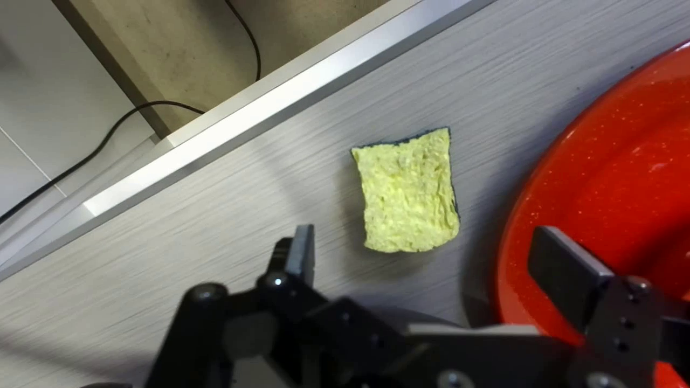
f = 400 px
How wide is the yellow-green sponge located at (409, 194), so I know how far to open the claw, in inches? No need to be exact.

2 inches

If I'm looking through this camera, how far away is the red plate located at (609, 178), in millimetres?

215 millimetres

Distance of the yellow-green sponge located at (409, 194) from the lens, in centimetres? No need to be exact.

22 centimetres

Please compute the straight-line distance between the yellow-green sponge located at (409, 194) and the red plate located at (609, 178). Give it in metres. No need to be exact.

0.11 metres

